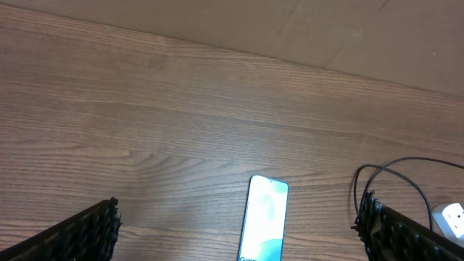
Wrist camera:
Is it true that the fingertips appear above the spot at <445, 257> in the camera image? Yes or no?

Yes.

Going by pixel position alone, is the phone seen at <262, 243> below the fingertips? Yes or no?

Yes.

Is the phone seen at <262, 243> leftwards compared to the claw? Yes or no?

No.

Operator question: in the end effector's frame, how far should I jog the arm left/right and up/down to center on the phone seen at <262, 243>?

In the gripper's own frame, pointing the fingers straight at the phone seen at <262, 243> calls for a shift of 5.1 cm to the right and 28.3 cm down.

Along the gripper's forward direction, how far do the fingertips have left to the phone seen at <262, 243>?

Ignoring sideways offset, the phone seen at <262, 243> is ahead of the fingertips along the gripper's axis by 20.9 cm.

